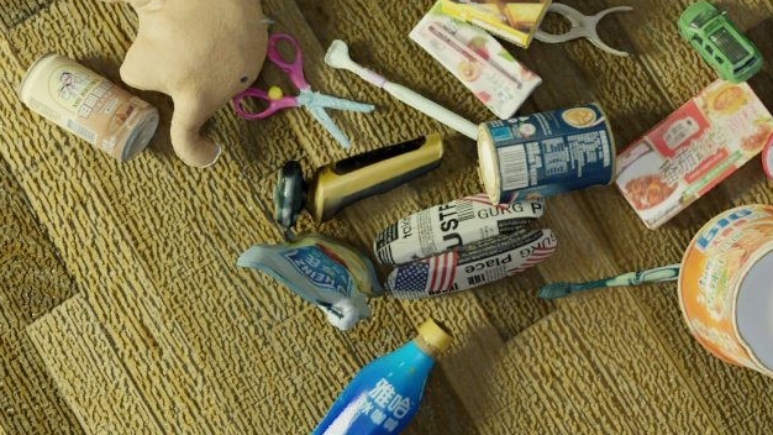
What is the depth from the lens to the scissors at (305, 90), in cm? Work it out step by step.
Edges: (267, 49), (374, 109)
Actual size across the line of sight ≈ 11.5 cm
Size in pixels = √((374 − 267)² + (109 − 49)²) = 123 px
Focal length ≈ 1130 px
Depth = focal length × actual size ÷ size in pixels = 1130 × 11.5 ÷ 123 = 105.7 cm
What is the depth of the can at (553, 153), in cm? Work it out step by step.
Edges: (478, 164), (613, 139)
Actual size across the line of sight ≈ 12.3 cm
Size in pixels = √((613 − 478)² + (164 − 139)²) = 137 px
Depth = focal length × actual size ÷ size in pixels = 1130 × 12.3 ÷ 137 = 101.5 cm
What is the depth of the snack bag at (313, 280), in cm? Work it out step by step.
Edges: (251, 246), (366, 318)
Actual size across the line of sight ≈ 11.6 cm
Size in pixels = √((366 − 251)² + (318 − 246)²) = 136 px
Depth = focal length × actual size ÷ size in pixels = 1130 × 11.6 ÷ 136 = 96.4 cm
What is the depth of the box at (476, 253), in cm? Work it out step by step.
Edges: (377, 254), (545, 206)
Actual size across the line of sight ≈ 15.9 cm
Size in pixels = √((545 − 377)² + (254 − 206)²) = 175 px
Depth = focal length × actual size ÷ size in pixels = 1130 × 15.9 ÷ 175 = 102.7 cm
